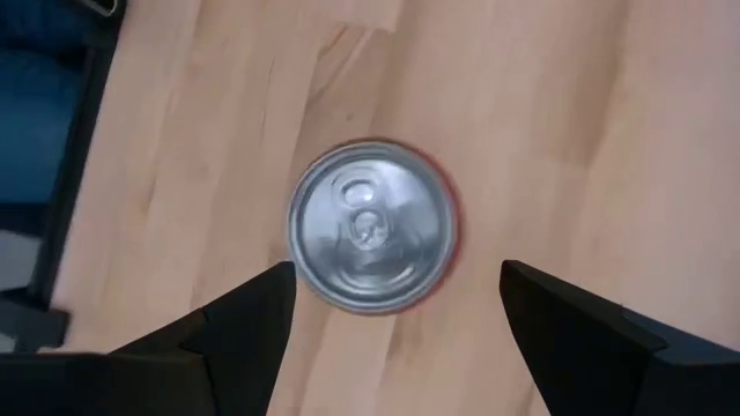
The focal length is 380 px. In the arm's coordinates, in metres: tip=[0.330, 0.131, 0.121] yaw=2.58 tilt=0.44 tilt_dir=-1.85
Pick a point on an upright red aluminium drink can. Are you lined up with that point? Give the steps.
Upright red aluminium drink can: pixel (372, 227)
Spot straight below the gripper: (410, 252)
Gap right in the picture ≈ -0.024 m
Gap up in the picture ≈ 0.016 m
Picture right, in the arm's axes = (cos(yaw), sin(yaw)) = (cos(2.58), sin(2.58)) = (-0.846, 0.533)
Picture up, in the arm's axes = (-sin(yaw), cos(yaw)) = (-0.533, -0.846)
Move = gap right × picture right + gap up × picture up = -0.024 × (-0.846, 0.533) + 0.016 × (-0.533, -0.846) = (0.012, -0.026) m
Target = tip + move = (0.330, 0.131) + (0.012, -0.026) = (0.342, 0.105) m
Length of the move = √(0.012² + (-0.026)²) = 0.029 m
Lined up (within 0.02 m)? 0.029 ≥ 0.02, so no
